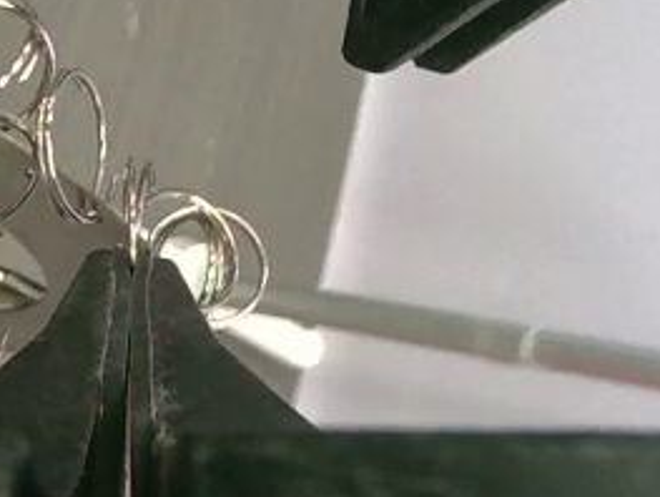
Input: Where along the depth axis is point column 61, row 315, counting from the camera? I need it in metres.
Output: ~0.111 metres
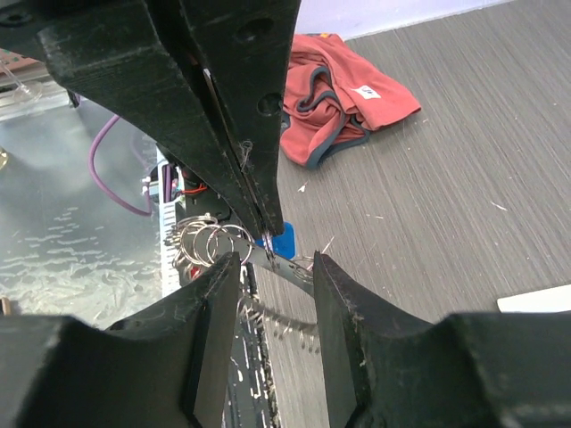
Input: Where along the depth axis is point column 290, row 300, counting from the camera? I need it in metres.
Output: ~0.487 metres
